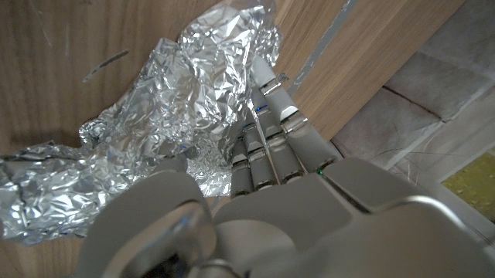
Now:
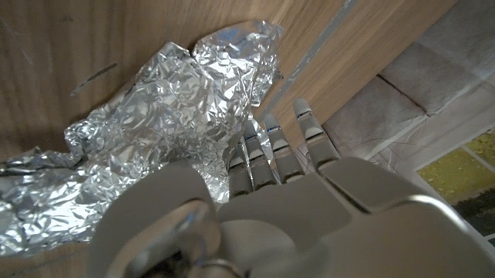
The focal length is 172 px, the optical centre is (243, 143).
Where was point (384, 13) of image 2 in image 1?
[386, 21]
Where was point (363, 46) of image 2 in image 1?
[368, 55]
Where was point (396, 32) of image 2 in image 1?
[398, 42]
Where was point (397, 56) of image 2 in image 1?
[400, 67]
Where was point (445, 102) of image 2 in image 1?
[460, 106]
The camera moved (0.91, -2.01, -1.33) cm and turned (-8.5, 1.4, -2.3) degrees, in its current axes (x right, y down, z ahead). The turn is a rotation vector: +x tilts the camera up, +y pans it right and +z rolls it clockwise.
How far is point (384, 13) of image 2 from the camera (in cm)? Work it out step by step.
Same point in image 1: (386, 21)
Lens distortion: small, but non-square pixels can throw off triangulation
Estimated depth ≈ 22.7 cm
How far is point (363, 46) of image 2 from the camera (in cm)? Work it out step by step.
Same point in image 1: (368, 55)
Lens distortion: small, but non-square pixels can throw off triangulation
Estimated depth ≈ 26.1 cm
